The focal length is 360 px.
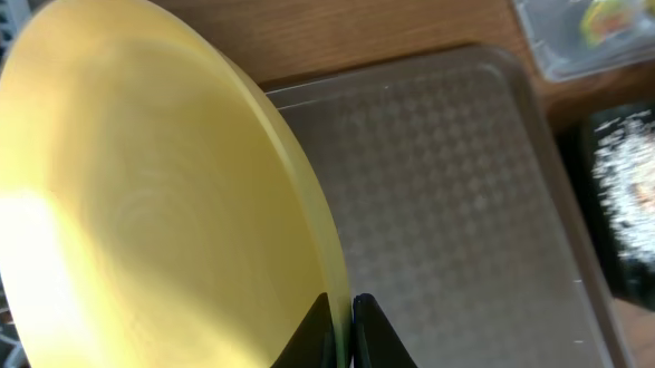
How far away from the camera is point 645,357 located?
339 millimetres

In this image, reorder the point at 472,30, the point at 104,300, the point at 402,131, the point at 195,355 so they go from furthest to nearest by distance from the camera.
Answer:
the point at 472,30 → the point at 402,131 → the point at 104,300 → the point at 195,355

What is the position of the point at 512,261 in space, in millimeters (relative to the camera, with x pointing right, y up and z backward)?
(172, -72, -328)

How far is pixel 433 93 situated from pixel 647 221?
0.263 metres

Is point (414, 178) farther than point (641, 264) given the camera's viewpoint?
No

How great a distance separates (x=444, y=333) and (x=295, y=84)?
250mm

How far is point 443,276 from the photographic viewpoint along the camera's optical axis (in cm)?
31.4

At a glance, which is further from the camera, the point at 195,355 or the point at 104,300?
the point at 104,300

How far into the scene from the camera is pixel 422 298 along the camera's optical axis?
1.009 ft

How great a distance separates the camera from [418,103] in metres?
0.335

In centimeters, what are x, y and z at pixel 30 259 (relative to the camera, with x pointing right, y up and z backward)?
(-14.2, -3.6, -17.7)

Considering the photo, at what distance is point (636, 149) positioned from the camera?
36.9cm

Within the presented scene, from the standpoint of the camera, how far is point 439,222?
32.1cm

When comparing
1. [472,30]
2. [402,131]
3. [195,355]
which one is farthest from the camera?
[472,30]

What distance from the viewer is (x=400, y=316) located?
0.302 metres

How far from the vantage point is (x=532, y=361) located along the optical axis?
0.317 metres

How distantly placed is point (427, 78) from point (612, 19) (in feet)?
0.677

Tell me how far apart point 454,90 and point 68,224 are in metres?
0.317

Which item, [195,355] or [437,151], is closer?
[195,355]

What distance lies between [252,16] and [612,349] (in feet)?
1.479

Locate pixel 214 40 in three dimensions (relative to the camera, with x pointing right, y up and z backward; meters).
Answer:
(-0.095, 0.122, -0.311)

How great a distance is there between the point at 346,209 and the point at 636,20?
14.57 inches

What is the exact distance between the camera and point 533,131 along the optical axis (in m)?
0.346
